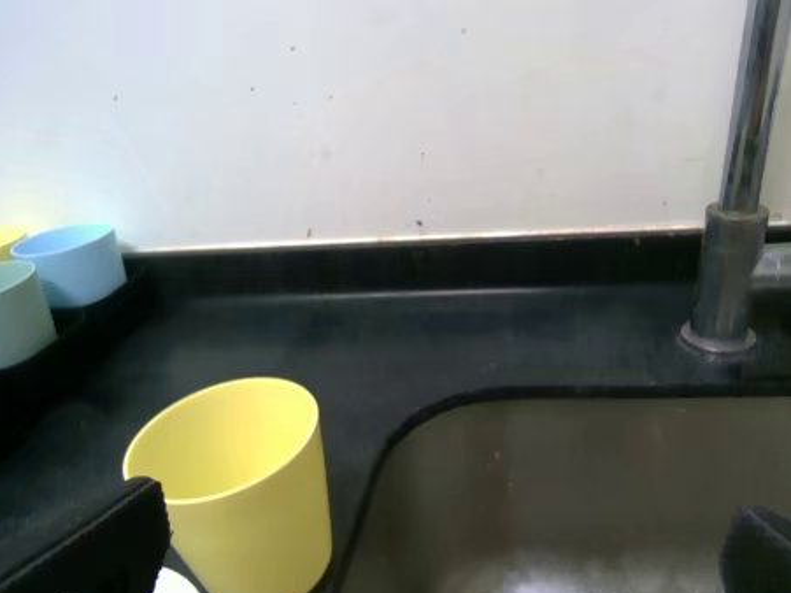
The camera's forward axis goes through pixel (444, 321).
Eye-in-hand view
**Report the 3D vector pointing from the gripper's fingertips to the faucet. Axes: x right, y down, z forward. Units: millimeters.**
(194, -72, 271)

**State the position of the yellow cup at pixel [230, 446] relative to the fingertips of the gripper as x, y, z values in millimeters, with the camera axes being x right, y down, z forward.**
(-101, 24, 172)

